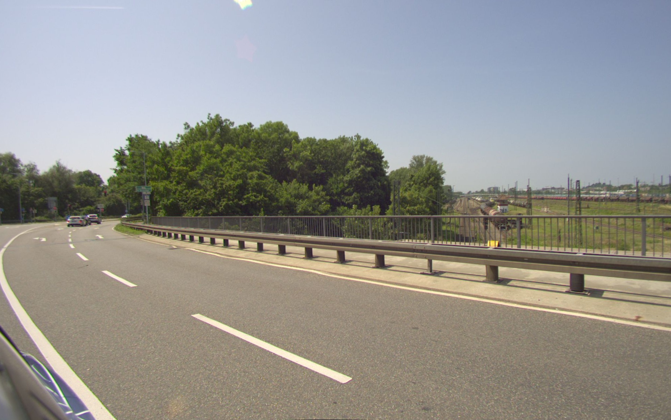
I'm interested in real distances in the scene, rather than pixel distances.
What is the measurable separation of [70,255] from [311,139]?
59.6m

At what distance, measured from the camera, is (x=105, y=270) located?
849cm

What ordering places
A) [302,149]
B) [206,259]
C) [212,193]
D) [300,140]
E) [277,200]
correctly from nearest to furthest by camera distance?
[206,259], [212,193], [277,200], [302,149], [300,140]

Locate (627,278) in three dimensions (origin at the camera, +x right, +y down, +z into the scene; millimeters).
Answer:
(5056, 1153, 5943)

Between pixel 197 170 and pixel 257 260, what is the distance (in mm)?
31137

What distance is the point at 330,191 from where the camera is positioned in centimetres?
6476

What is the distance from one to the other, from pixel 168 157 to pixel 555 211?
136ft

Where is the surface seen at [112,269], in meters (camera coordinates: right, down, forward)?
(-5.47, 1.48, 8.75)

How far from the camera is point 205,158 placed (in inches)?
1699

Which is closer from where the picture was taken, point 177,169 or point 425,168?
point 177,169

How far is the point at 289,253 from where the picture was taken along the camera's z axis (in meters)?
10.6

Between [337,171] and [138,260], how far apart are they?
2616 inches

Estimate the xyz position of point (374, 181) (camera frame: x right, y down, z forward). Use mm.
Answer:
(8056, -4756, 63155)

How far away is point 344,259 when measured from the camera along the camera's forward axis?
909 cm

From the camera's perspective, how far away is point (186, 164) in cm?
3996

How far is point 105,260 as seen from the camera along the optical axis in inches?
408

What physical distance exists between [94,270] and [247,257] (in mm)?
3869

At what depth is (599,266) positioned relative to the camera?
5228 mm

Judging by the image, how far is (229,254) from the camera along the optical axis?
457 inches

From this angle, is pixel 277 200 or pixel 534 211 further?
pixel 277 200

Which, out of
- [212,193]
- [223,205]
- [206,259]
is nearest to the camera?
[206,259]

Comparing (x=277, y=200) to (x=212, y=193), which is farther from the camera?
(x=277, y=200)

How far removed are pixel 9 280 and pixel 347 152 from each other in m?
65.2
